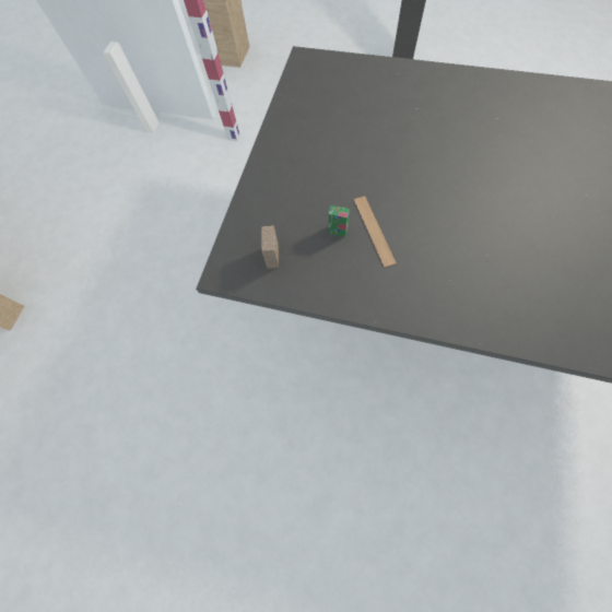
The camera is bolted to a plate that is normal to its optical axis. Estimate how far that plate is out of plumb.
68 deg.
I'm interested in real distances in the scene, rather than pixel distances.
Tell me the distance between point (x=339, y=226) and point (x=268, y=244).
19.2cm.
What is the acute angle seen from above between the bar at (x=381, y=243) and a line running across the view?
73 deg.
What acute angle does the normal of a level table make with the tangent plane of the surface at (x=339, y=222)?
1 deg.
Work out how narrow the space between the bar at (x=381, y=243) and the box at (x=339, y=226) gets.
4.8cm.
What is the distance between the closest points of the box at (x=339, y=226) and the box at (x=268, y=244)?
13.6cm.
